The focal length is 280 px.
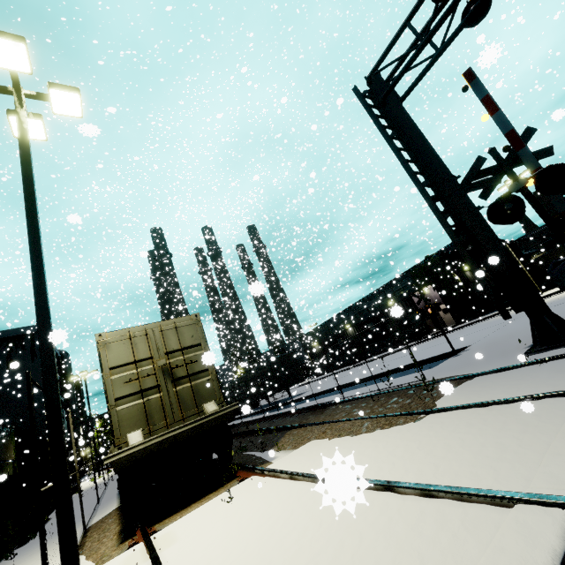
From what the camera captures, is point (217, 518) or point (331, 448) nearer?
point (217, 518)

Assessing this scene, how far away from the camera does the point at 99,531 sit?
687cm

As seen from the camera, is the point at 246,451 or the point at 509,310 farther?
the point at 509,310

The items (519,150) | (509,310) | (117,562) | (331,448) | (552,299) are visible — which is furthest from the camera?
(509,310)

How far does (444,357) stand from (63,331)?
1397 cm

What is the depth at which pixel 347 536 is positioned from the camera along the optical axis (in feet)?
8.47

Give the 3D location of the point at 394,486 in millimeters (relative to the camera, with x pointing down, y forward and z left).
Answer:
(2134, 2949, -1166)

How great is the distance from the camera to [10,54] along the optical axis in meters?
5.98

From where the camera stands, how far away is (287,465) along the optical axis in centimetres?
551

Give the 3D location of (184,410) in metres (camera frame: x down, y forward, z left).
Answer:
(3.12, 6.90, 2.40)

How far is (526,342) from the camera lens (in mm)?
7855

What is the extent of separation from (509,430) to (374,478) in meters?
1.67

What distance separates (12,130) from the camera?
285 inches

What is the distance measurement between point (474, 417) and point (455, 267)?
33.1 m

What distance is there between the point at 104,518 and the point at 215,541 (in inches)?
267

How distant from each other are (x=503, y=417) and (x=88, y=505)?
1634 centimetres

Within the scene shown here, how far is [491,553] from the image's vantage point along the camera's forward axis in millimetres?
1780

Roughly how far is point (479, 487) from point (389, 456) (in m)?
1.61

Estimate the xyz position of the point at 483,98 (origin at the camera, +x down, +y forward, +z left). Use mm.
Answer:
(-5192, 7969, -5665)

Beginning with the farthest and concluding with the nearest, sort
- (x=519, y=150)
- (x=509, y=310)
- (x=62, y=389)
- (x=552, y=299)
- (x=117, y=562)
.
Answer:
1. (x=62, y=389)
2. (x=509, y=310)
3. (x=552, y=299)
4. (x=519, y=150)
5. (x=117, y=562)

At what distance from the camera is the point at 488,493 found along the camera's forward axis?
7.34 feet

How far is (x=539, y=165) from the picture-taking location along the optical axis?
7207 millimetres

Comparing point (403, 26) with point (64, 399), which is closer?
point (403, 26)
